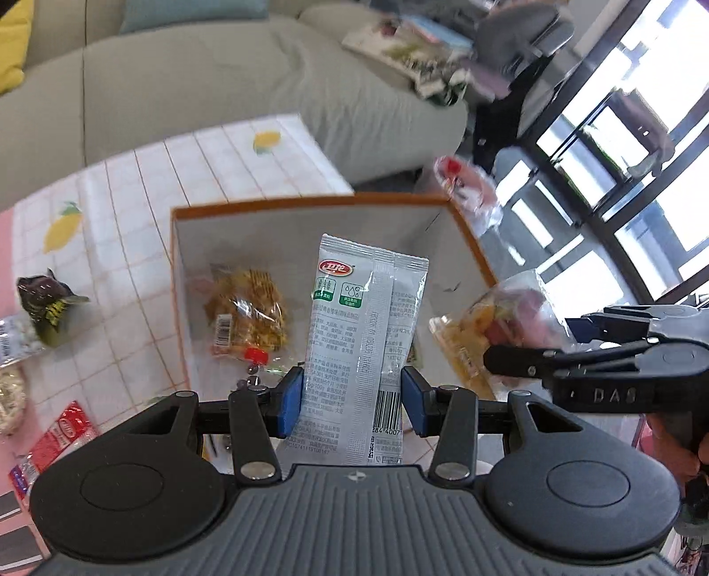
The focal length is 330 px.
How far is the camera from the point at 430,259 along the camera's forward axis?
0.403 metres

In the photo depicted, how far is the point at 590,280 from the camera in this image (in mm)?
1707

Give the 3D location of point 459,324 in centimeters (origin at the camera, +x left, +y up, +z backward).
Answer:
(-6.5, -1.8, -20.1)

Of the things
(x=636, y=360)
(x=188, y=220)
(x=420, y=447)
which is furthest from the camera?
(x=420, y=447)

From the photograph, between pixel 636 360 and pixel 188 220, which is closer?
pixel 636 360

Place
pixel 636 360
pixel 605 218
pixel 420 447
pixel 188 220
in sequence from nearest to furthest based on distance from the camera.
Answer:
pixel 636 360 < pixel 188 220 < pixel 420 447 < pixel 605 218

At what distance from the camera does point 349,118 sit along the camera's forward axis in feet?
2.130

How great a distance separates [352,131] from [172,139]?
40.8cm

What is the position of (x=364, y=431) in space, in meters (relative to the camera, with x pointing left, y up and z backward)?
(-0.003, -0.058, -0.134)

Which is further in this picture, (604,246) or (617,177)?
(604,246)

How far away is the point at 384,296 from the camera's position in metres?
0.161

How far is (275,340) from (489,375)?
194 millimetres

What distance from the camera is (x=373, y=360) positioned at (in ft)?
0.483

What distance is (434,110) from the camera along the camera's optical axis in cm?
78.5

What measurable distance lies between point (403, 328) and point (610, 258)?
2245 mm

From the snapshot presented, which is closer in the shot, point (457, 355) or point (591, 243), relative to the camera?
point (457, 355)

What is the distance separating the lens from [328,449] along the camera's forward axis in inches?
5.10

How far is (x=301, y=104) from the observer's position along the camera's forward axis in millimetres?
562

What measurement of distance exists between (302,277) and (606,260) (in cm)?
215.0

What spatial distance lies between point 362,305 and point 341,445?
6.6 centimetres

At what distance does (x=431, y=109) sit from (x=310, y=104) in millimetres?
377

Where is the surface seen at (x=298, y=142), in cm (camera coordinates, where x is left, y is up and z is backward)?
(9.2, 24.7, -48.5)

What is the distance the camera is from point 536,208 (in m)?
1.799
